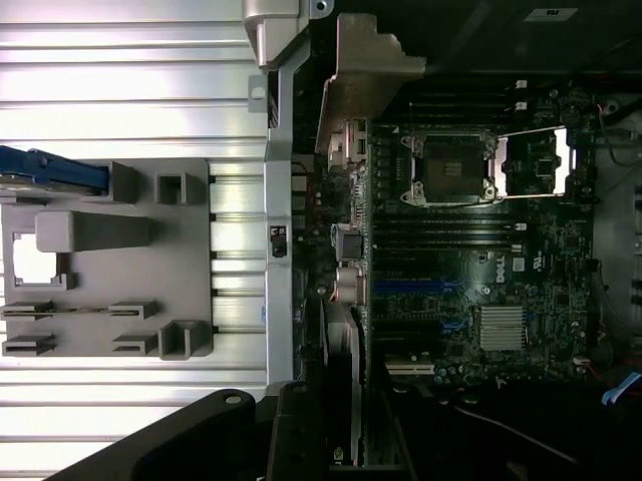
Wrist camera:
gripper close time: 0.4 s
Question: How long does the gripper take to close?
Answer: The gripper takes 0.4 s to close.

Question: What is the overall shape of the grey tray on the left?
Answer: Roughly rectangular

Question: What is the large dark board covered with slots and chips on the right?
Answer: A computer motherboard

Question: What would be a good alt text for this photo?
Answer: An open computer case with its motherboard exposed sits beside a grey tray on a ridged metallic surface.

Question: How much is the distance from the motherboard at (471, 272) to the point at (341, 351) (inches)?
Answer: 11.8 inches.

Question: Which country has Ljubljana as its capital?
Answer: Slovenia

